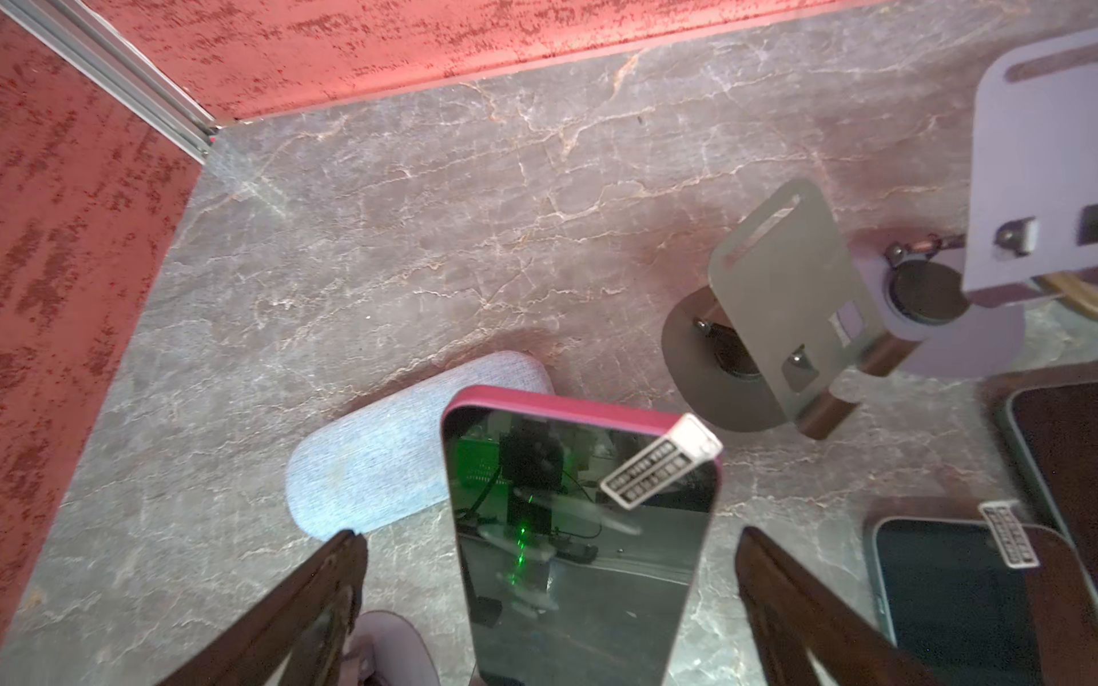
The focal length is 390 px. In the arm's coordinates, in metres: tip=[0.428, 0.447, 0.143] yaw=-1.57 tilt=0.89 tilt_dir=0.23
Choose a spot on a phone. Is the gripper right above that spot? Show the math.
Phone: at (579, 535)
Going straight down, the gripper lands at: (555, 546)
Error right in the picture ≈ 0.008 m
Error up in the picture ≈ 0.003 m
Picture right, in the arm's axes = (cos(yaw), sin(yaw)) = (cos(-1.57), sin(-1.57)) = (0.001, -1.000)
Picture up, in the arm's axes = (-sin(yaw), cos(yaw)) = (1.000, 0.001)
Move = error right × picture right + error up × picture up = 0.008 × (0.001, -1.000) + 0.003 × (1.000, 0.001) = (0.003, -0.008) m
Goal = tip + move = (0.428, 0.447) + (0.003, -0.008) = (0.431, 0.439) m
Length of the move = √(0.003² + (-0.008)²) = 0.009 m
Lined up (within 0.02 m)? 0.009 < 0.02, so yes
